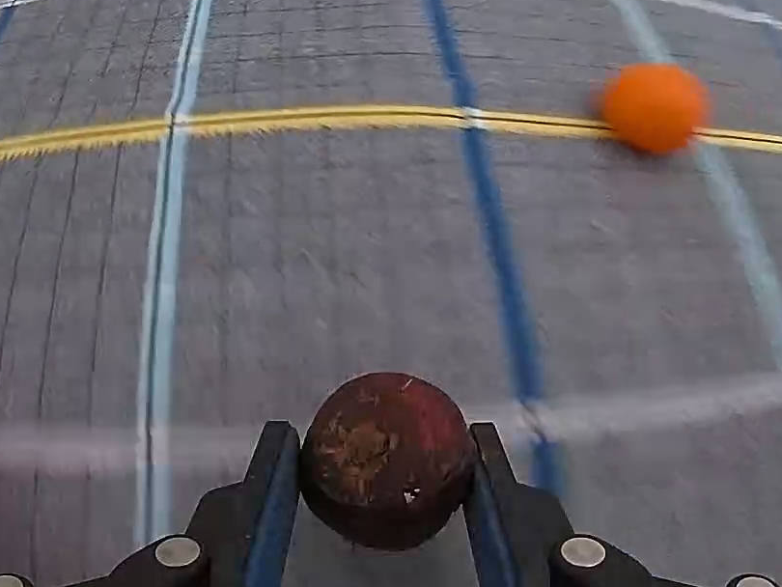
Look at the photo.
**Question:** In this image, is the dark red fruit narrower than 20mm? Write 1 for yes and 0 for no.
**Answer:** 0

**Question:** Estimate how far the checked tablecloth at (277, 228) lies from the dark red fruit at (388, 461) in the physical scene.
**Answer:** Approximately 92mm.

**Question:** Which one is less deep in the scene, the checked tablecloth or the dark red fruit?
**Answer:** The dark red fruit.

